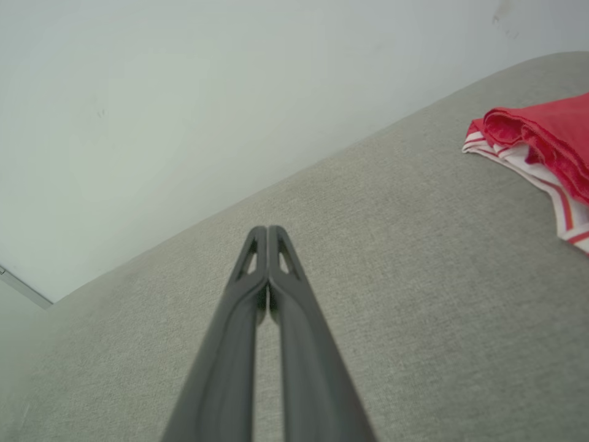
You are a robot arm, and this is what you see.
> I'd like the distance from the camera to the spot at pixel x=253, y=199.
It's about 18.4 inches away.
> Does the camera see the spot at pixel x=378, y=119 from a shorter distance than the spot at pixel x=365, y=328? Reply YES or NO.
NO
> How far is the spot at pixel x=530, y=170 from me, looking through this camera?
Depth: 9.2 inches.
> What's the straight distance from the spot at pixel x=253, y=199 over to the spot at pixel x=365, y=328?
Approximately 11.8 inches.
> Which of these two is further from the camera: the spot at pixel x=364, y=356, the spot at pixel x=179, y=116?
the spot at pixel x=179, y=116
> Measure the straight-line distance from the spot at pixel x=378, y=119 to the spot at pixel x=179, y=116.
roughly 16.2 inches
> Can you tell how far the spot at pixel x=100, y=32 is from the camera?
Looks like 20.6 inches.
